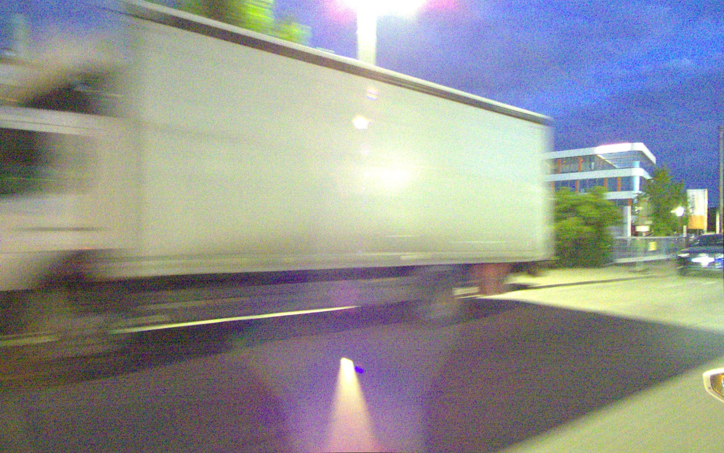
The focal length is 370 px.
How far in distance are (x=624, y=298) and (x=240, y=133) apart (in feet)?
32.4

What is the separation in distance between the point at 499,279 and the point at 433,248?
1.94 metres

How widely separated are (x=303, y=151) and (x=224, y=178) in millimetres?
1071

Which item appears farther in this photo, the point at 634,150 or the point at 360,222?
the point at 634,150

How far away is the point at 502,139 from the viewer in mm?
6896

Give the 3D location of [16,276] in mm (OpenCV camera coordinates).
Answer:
(-3300, 435, 3522)

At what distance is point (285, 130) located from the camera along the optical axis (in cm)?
480

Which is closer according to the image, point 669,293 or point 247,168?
point 247,168

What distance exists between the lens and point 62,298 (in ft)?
13.5

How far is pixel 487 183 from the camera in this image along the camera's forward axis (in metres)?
6.66

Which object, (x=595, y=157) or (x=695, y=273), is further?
(x=595, y=157)

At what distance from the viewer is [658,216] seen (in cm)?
3836

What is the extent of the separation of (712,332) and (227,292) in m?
7.33

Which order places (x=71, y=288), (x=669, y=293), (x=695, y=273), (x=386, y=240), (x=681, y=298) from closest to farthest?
(x=71, y=288), (x=386, y=240), (x=681, y=298), (x=669, y=293), (x=695, y=273)

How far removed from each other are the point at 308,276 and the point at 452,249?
100 inches

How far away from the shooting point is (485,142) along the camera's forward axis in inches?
262

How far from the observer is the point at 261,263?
4.54 meters

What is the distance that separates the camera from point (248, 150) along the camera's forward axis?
4.53 metres

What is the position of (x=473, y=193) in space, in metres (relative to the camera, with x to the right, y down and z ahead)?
(1.90, -0.60, 6.49)

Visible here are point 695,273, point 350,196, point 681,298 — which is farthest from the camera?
point 695,273

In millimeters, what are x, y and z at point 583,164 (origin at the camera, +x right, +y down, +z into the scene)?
(41861, -12030, 71227)

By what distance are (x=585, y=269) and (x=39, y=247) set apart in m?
17.8

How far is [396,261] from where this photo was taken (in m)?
5.61
